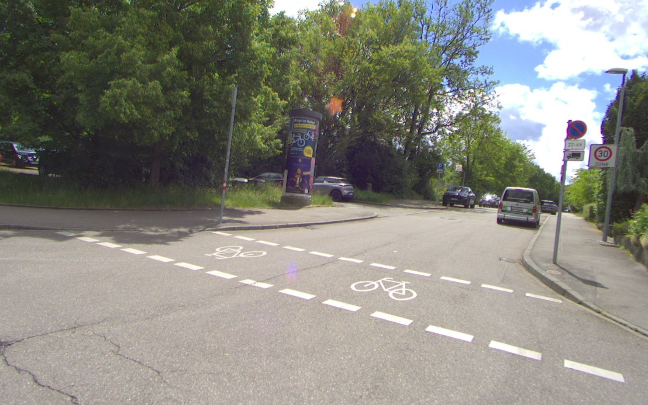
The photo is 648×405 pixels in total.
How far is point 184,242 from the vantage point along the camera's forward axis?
9135 millimetres

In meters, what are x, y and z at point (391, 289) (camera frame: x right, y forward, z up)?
(1.07, 7.02, -1.34)

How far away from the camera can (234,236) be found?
10.6 m

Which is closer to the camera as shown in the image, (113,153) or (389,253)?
(389,253)

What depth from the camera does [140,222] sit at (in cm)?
1103

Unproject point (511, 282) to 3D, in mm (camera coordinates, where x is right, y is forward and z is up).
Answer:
(3533, 8449, -1464)

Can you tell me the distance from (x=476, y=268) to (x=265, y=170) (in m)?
28.7

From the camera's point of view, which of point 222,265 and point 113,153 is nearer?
point 222,265

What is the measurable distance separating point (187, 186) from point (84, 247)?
32.5 ft

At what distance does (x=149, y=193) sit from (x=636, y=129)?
20.7 meters

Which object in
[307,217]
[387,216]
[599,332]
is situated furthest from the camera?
[387,216]

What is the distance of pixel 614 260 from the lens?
11.5 m

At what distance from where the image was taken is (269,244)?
10.1 metres

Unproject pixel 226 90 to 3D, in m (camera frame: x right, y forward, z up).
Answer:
(-3.01, 13.02, 3.30)

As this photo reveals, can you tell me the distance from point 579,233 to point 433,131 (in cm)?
2835

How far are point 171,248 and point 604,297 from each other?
311 inches

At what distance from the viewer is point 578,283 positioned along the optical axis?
8.55 metres

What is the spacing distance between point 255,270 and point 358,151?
33.7 meters

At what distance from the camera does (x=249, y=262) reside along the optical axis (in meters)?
7.98

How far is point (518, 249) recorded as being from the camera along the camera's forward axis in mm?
13276

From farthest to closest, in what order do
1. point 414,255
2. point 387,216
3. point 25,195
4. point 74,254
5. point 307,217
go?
1. point 387,216
2. point 307,217
3. point 25,195
4. point 414,255
5. point 74,254

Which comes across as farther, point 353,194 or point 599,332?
point 353,194

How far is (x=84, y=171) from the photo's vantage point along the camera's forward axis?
50.9ft
